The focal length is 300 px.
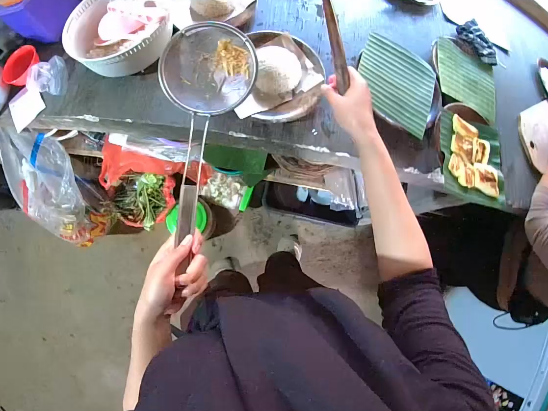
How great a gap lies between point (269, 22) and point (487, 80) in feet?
1.71

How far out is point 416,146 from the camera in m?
0.51

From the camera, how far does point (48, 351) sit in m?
1.23

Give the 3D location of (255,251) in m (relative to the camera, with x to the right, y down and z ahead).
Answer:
(-0.083, 0.213, 1.392)

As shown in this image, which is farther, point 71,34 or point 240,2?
point 240,2

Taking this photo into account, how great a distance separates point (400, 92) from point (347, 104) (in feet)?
0.60

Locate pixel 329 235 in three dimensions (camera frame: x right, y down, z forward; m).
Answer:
(0.272, 0.144, 1.460)

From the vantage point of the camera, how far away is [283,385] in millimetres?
195

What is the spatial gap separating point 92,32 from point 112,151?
1.574 ft

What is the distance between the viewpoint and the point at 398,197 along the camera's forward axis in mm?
385

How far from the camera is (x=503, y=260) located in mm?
671

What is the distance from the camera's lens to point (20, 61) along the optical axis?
17.98 inches

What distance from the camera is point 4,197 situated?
1.01 m

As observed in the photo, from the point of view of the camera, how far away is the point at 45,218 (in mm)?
855

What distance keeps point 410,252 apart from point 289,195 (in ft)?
3.26

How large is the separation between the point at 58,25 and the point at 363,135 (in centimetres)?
66.6

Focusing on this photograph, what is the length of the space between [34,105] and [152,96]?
28.4 cm

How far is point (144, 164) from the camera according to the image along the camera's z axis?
911 mm

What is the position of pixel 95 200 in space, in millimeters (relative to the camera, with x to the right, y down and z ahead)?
(-734, -27, 1089)
